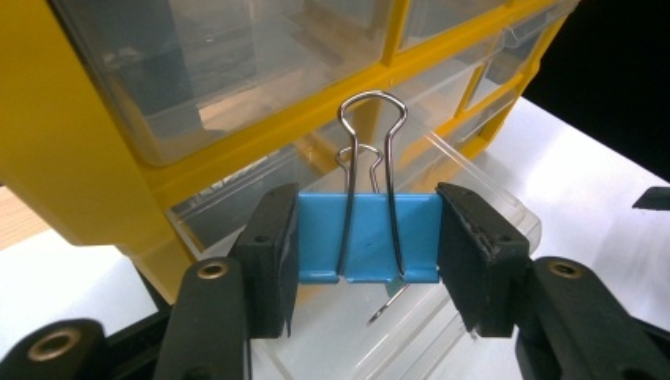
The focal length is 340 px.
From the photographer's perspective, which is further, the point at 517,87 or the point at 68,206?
the point at 517,87

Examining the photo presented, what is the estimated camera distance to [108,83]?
8.9 centimetres

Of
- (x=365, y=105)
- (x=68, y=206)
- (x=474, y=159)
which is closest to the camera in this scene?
(x=68, y=206)

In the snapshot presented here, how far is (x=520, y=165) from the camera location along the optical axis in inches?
17.24

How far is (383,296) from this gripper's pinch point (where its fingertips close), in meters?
0.228

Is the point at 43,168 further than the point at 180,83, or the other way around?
the point at 180,83

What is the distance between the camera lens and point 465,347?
300mm

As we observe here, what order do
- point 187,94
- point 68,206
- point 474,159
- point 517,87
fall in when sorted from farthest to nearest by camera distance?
point 474,159 → point 517,87 → point 187,94 → point 68,206

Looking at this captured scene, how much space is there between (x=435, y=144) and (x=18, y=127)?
5.90 inches

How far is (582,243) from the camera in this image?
377 millimetres

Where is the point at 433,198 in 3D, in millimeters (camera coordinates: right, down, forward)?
(28, 2, 96)

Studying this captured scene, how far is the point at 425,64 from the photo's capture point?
0.607 feet

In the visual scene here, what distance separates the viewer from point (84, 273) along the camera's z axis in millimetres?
304

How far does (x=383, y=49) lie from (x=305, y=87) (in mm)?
48

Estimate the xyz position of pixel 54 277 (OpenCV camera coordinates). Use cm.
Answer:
(-24.7, 7.7, 29.9)

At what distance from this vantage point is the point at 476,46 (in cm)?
21.7

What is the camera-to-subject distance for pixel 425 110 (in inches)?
9.73

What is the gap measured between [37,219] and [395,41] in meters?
0.391

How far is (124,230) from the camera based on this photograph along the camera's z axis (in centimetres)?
10.4

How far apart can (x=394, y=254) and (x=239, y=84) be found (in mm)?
77

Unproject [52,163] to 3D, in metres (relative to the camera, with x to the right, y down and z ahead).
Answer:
(-0.064, -0.006, 0.077)

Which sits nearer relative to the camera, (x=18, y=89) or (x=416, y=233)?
(x=18, y=89)

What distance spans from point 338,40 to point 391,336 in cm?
25.3

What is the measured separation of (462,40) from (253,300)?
19.1 cm

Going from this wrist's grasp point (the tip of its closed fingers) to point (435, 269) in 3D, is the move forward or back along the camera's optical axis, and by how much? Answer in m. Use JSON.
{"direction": "back", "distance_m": 0.021}

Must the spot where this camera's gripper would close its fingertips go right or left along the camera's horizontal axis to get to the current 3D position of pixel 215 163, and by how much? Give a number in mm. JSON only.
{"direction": "left", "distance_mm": 53}

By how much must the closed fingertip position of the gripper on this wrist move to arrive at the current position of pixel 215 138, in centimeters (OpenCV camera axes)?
(-5.3, -2.6, 1.1)
